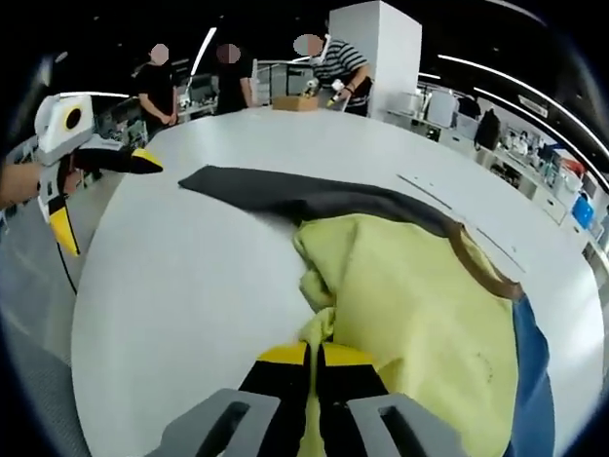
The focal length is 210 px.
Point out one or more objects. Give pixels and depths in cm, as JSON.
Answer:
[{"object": "dark grey flat template sheet", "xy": [284, 192], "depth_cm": 28.6}, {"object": "white round tabletop", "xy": [175, 285], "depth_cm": 15.9}]

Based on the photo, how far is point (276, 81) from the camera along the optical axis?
4.678 metres

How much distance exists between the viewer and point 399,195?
0.837ft

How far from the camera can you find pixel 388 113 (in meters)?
2.384

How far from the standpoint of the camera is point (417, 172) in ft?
1.279

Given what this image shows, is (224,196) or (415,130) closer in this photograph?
(224,196)

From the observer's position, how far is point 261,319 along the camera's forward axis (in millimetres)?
140

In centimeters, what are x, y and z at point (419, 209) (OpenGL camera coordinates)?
(14.8, 2.6, -23.8)

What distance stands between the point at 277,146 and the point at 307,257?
15.01 inches

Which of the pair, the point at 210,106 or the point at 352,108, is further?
the point at 210,106

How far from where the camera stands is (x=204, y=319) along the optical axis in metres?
0.136

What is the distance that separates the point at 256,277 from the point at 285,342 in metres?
0.065

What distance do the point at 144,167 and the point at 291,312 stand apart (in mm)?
248

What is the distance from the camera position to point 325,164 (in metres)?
0.385

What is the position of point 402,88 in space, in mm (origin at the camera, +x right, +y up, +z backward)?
(1397, 2090, -2253)

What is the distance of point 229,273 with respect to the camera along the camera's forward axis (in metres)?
0.174

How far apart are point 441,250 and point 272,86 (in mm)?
6132
